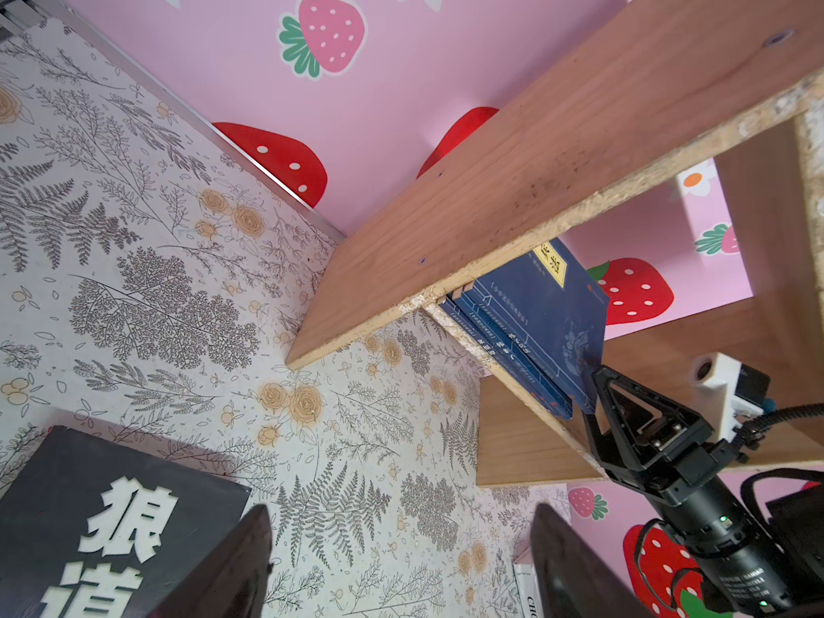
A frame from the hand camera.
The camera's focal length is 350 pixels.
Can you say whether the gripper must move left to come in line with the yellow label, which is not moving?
No.
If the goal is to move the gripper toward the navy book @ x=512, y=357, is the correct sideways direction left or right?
right
